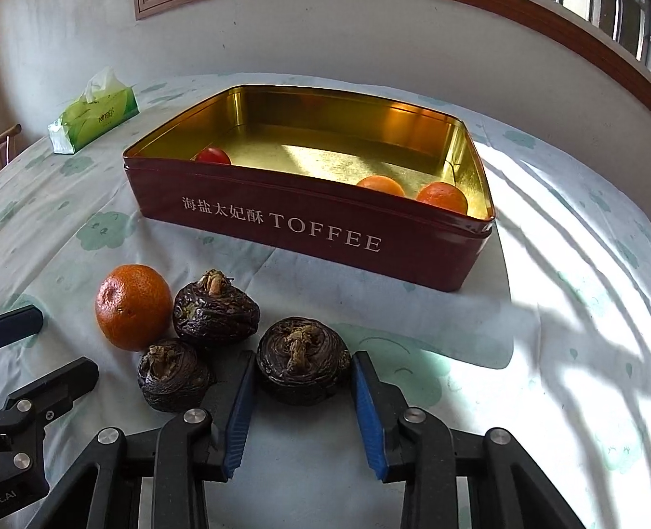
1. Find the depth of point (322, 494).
Looks like 0.088 meters.
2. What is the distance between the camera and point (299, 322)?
About 0.117 meters from the camera.
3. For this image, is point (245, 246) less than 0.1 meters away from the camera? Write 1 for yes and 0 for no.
0
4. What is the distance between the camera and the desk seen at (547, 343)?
Around 0.138 meters.
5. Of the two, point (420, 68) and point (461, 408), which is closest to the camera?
Should be point (461, 408).
